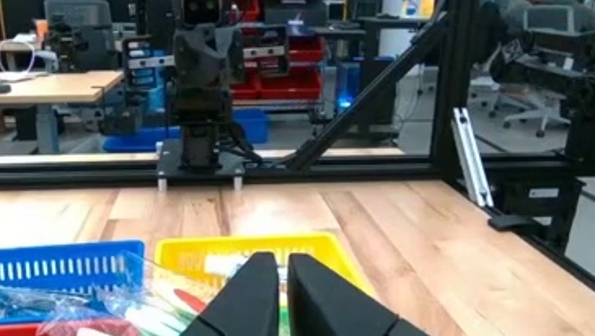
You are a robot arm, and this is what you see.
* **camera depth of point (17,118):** 284.5 cm
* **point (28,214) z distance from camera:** 61.3 cm
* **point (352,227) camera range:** 61.8 cm
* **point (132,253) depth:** 40.6 cm
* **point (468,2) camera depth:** 75.3 cm
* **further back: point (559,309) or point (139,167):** point (139,167)
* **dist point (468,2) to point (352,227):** 36.2 cm
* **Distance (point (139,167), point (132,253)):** 38.5 cm
